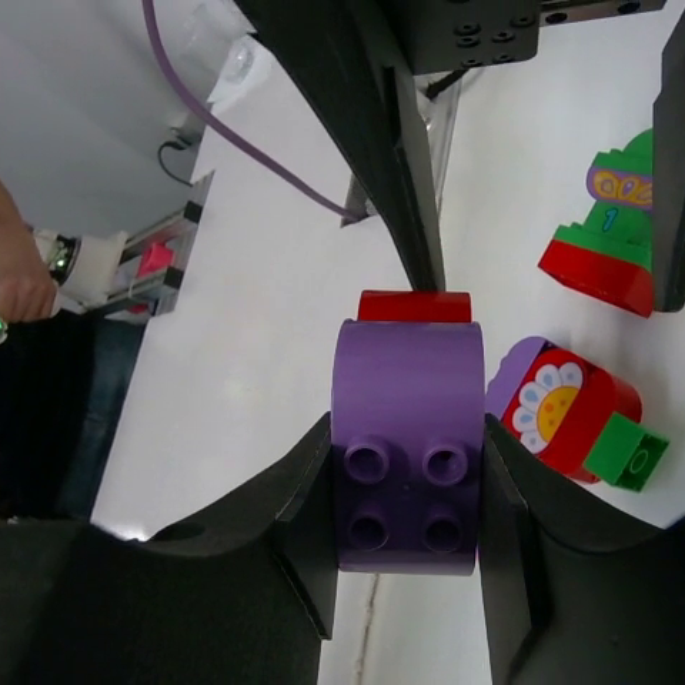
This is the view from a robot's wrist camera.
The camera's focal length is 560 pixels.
Prompt: Bucketing x into two bins where bin 0 is the right half, which does the green brick at pixel 624,457 fall in, column 0 or column 1?
Response: column 0

Prompt: For an observer way out past the purple lego at pixel 408,378 and the green brick at pixel 624,457, facing the camera, which would be the background object, the purple lego at pixel 408,378 or the green brick at pixel 624,457?
Response: the purple lego

Prompt: Suppose a person claims the green brick at pixel 624,457 is farther from the lens than the purple lego at pixel 408,378. Is that person right or wrong?
Response: right

Prompt: If the image were rotated 180 degrees, which side would the green brick at pixel 624,457 be on, left or right?
Response: left

